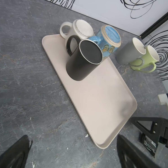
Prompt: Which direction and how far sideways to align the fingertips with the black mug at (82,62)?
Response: 27 millimetres to the right.

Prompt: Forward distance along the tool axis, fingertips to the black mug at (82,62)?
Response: 187 millimetres.

